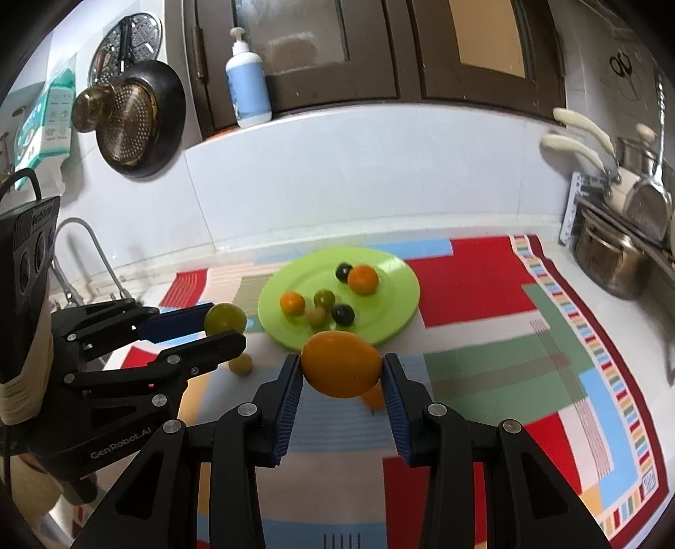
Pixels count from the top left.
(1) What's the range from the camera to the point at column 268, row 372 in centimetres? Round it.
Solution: 28 cm
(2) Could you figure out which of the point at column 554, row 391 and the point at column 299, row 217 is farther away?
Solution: The point at column 299, row 217
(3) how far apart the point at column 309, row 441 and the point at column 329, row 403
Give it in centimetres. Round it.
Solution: 5 cm
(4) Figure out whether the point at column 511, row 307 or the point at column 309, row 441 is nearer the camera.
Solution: The point at column 309, row 441
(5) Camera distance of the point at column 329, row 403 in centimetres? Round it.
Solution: 24 cm
